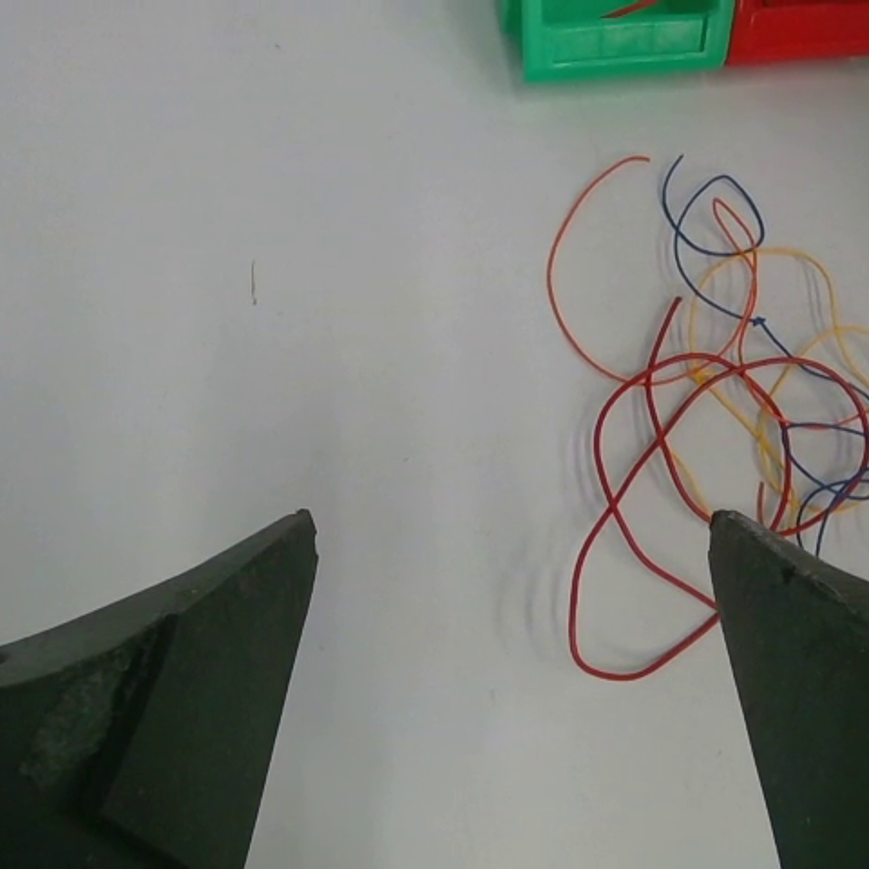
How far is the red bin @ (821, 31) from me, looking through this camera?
about 16.2 in
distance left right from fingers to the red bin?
7.1 in right
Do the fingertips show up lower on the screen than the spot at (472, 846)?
no
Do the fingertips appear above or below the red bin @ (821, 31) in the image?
below
